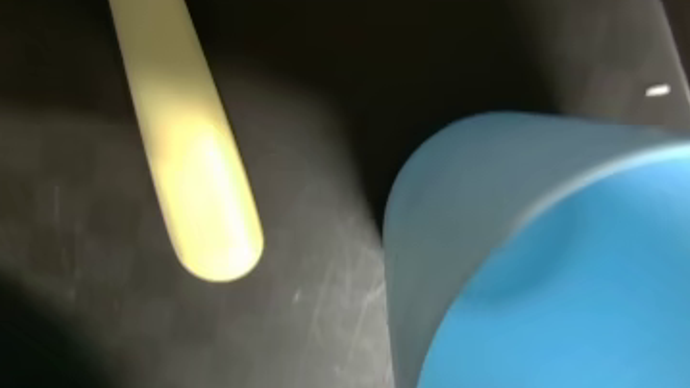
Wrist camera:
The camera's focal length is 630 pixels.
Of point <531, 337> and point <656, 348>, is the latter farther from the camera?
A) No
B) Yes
A
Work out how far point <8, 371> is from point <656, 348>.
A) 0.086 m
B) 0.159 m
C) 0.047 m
B
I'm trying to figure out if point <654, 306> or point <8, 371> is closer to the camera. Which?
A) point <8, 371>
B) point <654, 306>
B
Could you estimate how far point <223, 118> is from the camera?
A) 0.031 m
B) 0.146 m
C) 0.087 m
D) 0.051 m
B
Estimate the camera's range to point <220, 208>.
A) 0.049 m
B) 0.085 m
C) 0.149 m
C
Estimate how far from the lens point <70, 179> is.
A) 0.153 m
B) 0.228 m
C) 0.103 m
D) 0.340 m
A
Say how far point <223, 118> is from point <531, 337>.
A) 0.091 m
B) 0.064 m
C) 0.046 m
A
